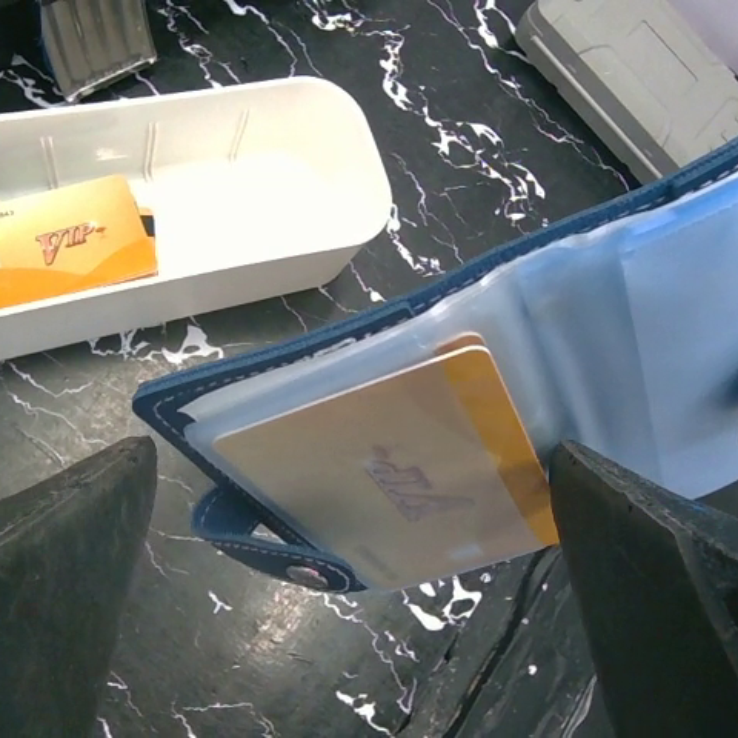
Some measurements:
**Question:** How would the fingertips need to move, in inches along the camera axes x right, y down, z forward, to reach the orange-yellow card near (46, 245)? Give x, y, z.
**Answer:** [-5.9, -3.2, 6.9]

